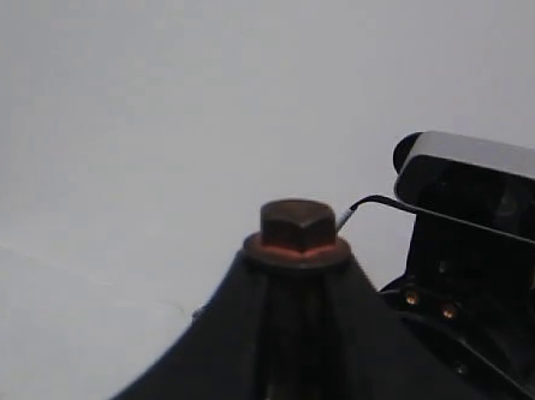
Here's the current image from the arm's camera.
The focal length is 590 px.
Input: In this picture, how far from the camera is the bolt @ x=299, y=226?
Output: ~10.1 centimeters
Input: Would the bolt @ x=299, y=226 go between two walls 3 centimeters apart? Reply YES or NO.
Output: YES
